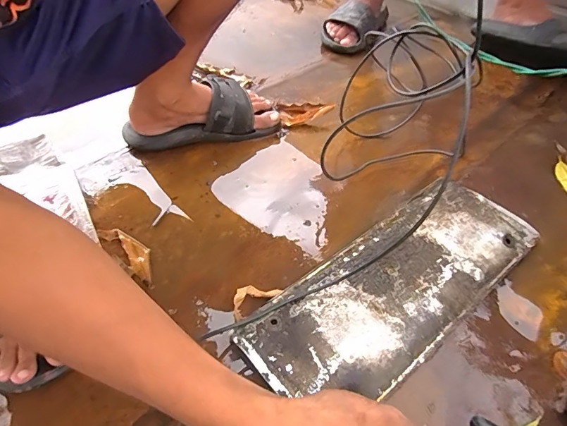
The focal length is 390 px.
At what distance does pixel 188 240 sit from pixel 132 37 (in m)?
0.254

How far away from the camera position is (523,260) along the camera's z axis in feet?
1.631

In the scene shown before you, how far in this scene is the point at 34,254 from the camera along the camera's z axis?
242 mm

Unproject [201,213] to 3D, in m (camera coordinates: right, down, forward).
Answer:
(-0.118, 0.001, 0.565)

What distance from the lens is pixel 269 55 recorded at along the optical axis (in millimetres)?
952

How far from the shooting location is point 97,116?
0.656 meters

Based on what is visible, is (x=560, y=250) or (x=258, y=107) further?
(x=258, y=107)

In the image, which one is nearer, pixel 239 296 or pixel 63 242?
pixel 63 242

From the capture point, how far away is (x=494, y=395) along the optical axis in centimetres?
38.7

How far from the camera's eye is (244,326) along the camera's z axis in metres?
0.427

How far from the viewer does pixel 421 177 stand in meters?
0.608

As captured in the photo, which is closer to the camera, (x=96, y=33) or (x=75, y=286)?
(x=75, y=286)

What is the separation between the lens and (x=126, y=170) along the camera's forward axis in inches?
25.29

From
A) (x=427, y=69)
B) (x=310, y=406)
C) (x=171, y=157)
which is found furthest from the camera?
(x=427, y=69)

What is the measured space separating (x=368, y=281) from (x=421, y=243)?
0.096 m

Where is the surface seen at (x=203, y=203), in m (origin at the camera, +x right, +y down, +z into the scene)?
(-0.118, -0.014, 0.578)

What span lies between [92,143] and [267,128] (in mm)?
289

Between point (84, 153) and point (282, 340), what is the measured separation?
0.451 metres

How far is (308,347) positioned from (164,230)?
0.844 ft

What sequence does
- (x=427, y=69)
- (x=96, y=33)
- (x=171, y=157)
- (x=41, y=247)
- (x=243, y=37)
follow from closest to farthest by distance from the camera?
(x=41, y=247) → (x=96, y=33) → (x=171, y=157) → (x=427, y=69) → (x=243, y=37)

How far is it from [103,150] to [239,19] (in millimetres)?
557

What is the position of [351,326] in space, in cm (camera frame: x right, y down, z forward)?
(7.4, 12.3, 42.5)

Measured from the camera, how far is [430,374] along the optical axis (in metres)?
0.400
